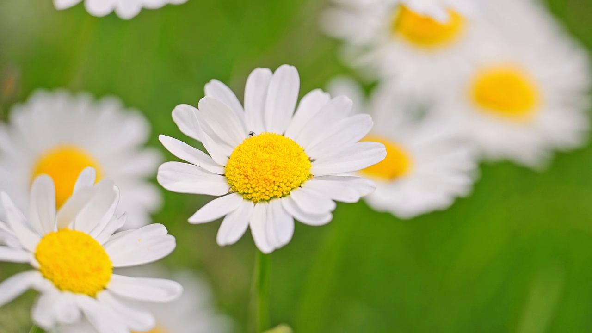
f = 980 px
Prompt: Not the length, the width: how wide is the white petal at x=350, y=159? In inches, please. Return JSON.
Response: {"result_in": 0.2}

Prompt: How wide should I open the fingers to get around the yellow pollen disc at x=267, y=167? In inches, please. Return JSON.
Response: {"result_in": 0.6}

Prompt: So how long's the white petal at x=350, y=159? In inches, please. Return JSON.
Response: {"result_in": 0.6}

